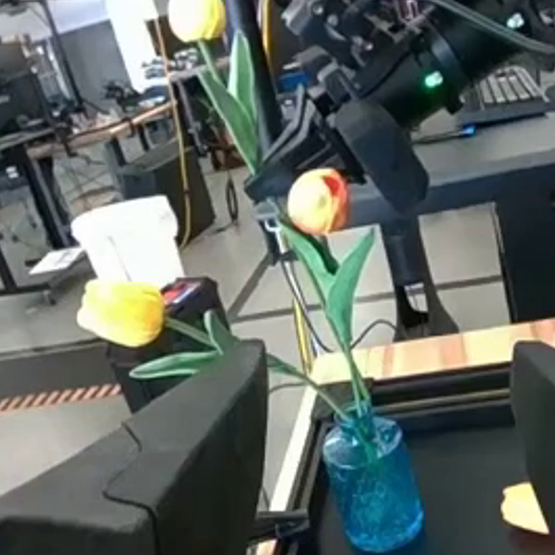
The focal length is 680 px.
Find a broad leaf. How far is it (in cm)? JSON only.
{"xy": [341, 293], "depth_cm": 41.6}
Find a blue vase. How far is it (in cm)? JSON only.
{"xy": [364, 451], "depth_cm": 49.6}
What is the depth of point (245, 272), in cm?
367.4
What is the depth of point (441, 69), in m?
0.411
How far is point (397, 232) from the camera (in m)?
2.345
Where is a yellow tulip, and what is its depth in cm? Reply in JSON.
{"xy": [119, 316], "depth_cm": 35.3}
